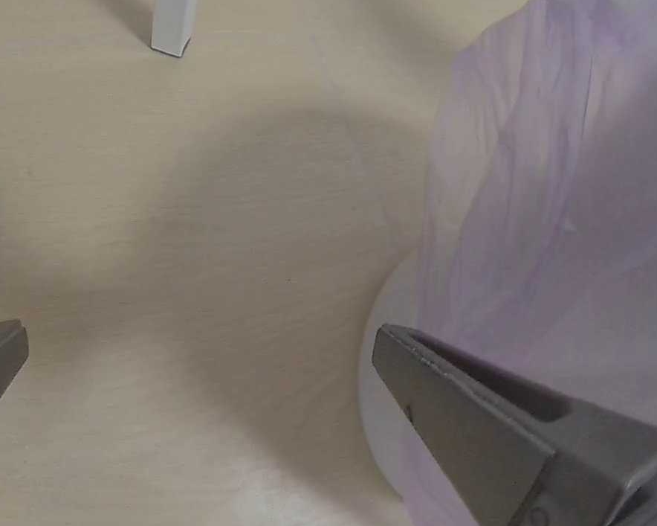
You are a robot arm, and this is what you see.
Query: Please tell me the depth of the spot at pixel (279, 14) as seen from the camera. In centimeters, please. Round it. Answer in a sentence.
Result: In camera coordinates, the spot at pixel (279, 14) has a depth of 29 centimetres.
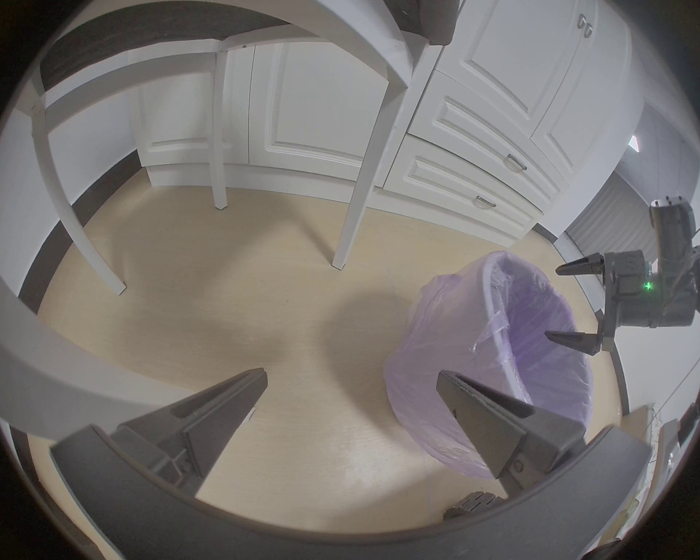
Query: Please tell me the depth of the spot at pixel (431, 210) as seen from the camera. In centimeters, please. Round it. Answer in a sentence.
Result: In camera coordinates, the spot at pixel (431, 210) has a depth of 63 centimetres.
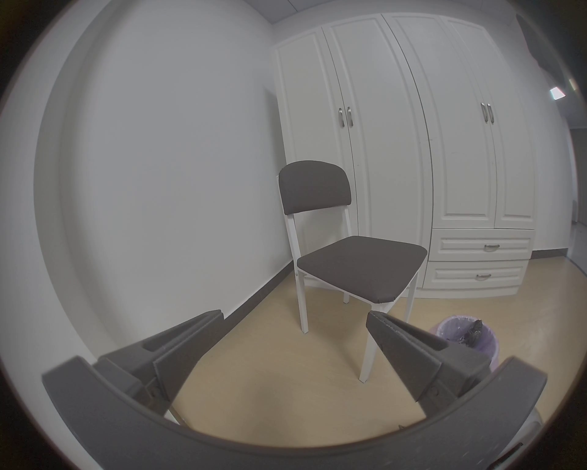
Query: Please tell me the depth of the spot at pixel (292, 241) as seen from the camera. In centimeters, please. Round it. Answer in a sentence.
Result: In camera coordinates, the spot at pixel (292, 241) has a depth of 60 centimetres.
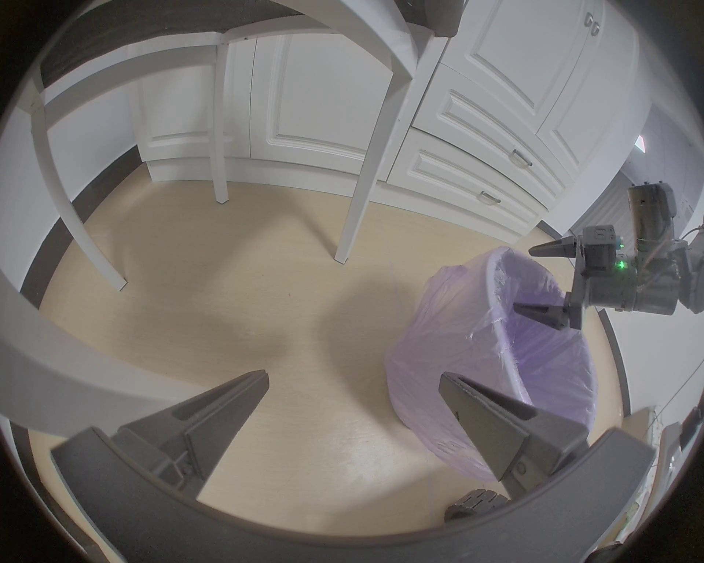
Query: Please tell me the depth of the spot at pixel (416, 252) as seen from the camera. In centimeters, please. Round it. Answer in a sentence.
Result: In camera coordinates, the spot at pixel (416, 252) has a depth of 52 centimetres.
